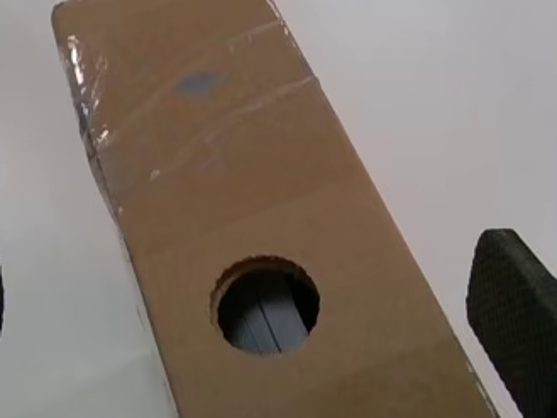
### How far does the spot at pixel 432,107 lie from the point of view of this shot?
17.8 inches

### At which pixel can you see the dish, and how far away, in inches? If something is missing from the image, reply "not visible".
not visible

